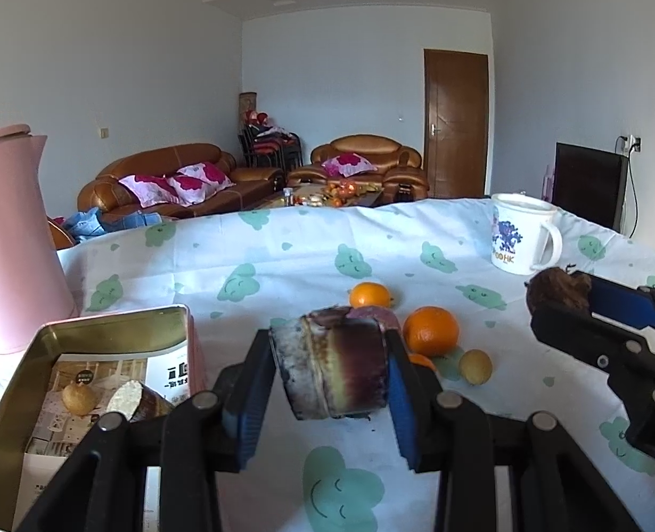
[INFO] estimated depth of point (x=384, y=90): 379 cm
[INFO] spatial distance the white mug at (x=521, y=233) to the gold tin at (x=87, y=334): 49 cm
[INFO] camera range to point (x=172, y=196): 223 cm
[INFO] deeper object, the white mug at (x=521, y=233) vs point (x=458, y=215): point (x=458, y=215)
